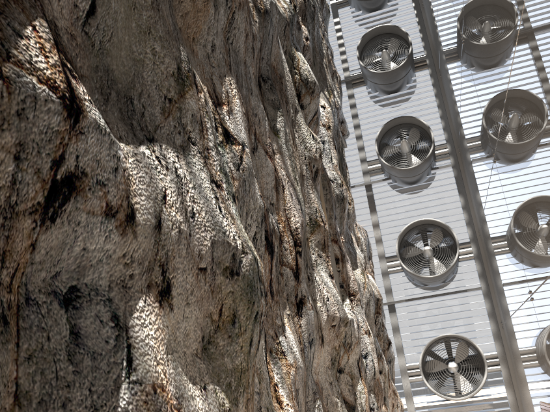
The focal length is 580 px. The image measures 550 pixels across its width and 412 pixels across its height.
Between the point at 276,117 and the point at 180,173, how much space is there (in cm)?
362

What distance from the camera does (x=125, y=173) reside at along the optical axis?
9.04 ft

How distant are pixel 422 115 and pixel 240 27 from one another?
42.2 ft

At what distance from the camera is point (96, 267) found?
2.54 meters

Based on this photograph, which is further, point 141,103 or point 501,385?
point 501,385

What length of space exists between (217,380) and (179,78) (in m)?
1.95

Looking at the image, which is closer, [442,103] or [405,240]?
[405,240]

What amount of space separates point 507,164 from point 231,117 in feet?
19.8

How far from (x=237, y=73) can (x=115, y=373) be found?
3649 millimetres

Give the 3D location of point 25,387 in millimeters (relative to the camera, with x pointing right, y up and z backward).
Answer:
(-889, -647, -2017)

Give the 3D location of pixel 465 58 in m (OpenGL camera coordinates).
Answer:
(3.76, 2.92, -11.60)

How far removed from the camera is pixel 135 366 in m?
2.48

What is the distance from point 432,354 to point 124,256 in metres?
14.2

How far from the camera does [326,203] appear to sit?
32.4 feet

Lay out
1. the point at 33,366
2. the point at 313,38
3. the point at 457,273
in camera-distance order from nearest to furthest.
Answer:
the point at 33,366, the point at 313,38, the point at 457,273

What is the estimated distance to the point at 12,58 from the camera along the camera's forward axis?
6.84 ft

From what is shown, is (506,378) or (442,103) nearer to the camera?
(506,378)

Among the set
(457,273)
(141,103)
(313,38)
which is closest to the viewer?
(141,103)

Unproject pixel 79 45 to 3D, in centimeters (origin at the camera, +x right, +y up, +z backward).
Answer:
(-98, 80, -288)

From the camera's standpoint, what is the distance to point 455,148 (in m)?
17.0

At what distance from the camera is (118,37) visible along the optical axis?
3.30m

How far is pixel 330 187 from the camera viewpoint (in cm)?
1014

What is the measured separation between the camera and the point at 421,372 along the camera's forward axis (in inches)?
567
